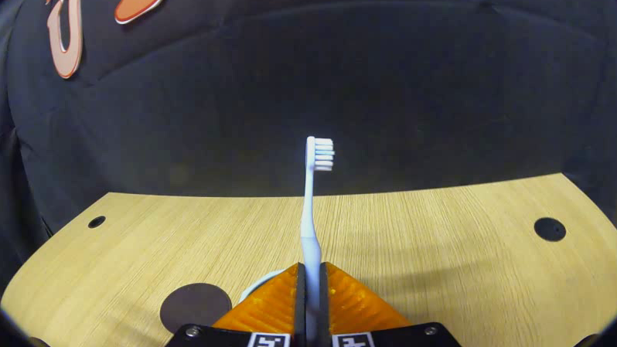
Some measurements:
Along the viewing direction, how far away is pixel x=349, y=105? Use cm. 29.8cm
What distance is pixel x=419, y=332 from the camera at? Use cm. 6.4cm
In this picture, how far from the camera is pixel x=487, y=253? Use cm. 21.9cm
